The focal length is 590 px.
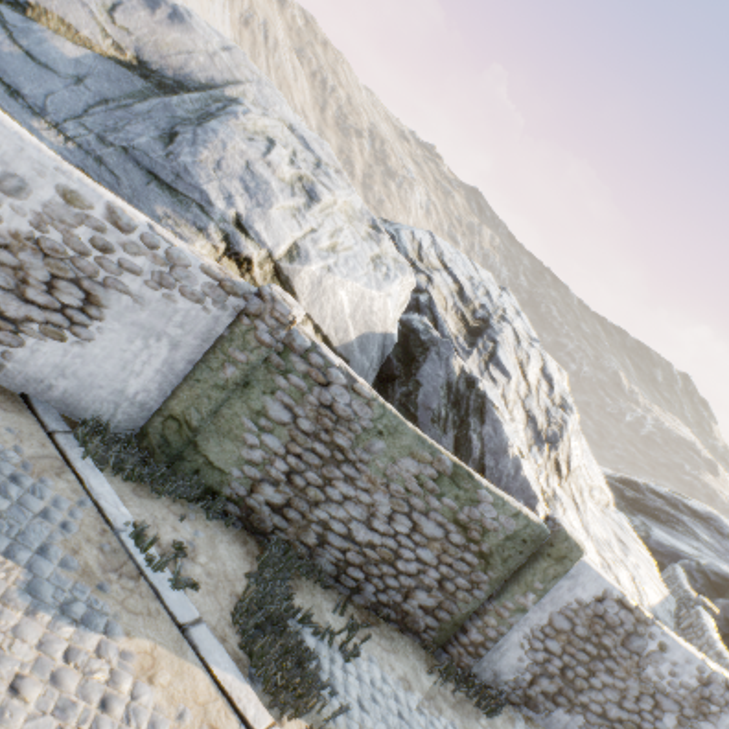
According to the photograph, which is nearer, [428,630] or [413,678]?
[413,678]

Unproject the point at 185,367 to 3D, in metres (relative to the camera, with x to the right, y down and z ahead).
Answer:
(-2.57, 0.03, 8.78)

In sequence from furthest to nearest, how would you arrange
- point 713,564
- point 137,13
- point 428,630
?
point 713,564
point 137,13
point 428,630

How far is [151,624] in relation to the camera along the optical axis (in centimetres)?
677

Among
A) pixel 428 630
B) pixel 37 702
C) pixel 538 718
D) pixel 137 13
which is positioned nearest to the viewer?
pixel 37 702

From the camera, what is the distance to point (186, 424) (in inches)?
350

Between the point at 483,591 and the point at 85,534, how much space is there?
253 inches

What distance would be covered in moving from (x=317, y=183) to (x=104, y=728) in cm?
981

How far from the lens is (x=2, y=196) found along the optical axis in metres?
7.26

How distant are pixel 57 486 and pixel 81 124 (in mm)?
5379

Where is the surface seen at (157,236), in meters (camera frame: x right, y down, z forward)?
(-2.69, -1.69, 7.90)

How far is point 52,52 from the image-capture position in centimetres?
986

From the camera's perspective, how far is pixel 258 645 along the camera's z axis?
7.35m

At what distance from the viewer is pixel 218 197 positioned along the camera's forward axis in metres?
9.58

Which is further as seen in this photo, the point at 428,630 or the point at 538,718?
the point at 538,718

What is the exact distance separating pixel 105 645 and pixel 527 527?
6502 mm

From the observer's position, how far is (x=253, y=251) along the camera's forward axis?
30.7ft

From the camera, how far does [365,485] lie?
31.0ft

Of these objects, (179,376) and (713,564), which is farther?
(713,564)

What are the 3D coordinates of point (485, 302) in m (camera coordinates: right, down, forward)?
(4.23, -2.15, 20.05)

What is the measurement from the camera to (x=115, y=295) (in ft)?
26.6

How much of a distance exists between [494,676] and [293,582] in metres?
4.40

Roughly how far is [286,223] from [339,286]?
1510 millimetres
